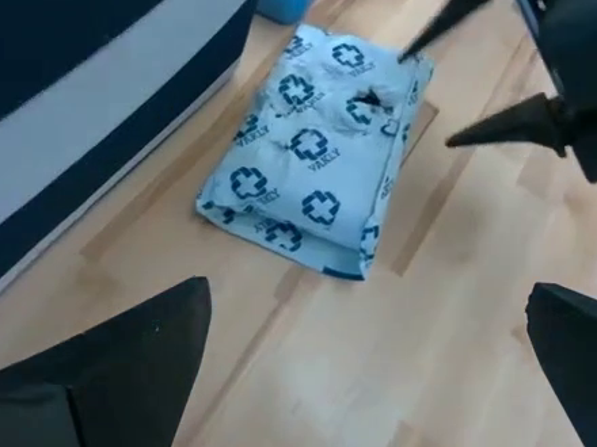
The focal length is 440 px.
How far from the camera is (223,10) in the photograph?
0.759ft

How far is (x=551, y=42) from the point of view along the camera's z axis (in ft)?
0.646

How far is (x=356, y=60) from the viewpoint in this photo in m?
0.312

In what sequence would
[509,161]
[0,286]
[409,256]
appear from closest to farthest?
[0,286], [409,256], [509,161]

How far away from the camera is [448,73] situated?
1.295 ft

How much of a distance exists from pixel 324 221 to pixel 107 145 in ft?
0.410

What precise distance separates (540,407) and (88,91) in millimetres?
322

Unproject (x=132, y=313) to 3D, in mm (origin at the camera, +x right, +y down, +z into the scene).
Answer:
(-31, 17, 85)

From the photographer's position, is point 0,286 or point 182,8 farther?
point 0,286

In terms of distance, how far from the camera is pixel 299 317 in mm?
283

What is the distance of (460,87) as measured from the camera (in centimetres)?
39.1

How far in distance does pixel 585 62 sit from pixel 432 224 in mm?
157

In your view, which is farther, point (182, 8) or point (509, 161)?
point (509, 161)

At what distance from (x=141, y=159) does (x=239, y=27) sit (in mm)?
107

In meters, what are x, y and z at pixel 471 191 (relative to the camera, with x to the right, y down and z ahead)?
(0.141, -0.026, 0.347)

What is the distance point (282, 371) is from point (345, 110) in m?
0.173

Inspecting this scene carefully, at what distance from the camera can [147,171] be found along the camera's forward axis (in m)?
0.303

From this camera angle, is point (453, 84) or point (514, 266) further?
point (453, 84)

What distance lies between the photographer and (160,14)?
0.170 metres

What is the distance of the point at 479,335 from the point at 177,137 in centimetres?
25.5

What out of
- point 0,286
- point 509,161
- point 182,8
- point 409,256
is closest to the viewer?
point 182,8

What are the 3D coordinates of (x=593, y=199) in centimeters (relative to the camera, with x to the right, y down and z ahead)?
(26.0, -2.1, 36.7)

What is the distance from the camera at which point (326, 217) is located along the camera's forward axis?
268 millimetres
